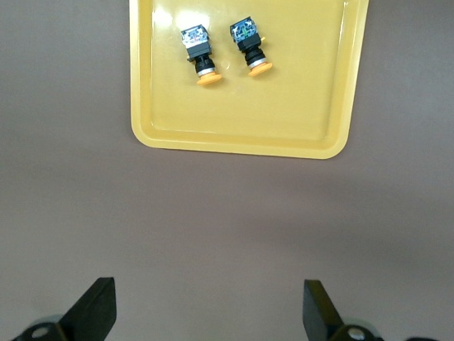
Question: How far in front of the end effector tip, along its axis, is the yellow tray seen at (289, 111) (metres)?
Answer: 0.359 metres

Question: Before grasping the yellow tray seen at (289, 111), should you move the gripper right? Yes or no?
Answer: yes

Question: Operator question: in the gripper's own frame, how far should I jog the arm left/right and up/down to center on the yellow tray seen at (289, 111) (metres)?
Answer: 0.103 metres to the right / 0.112 metres up

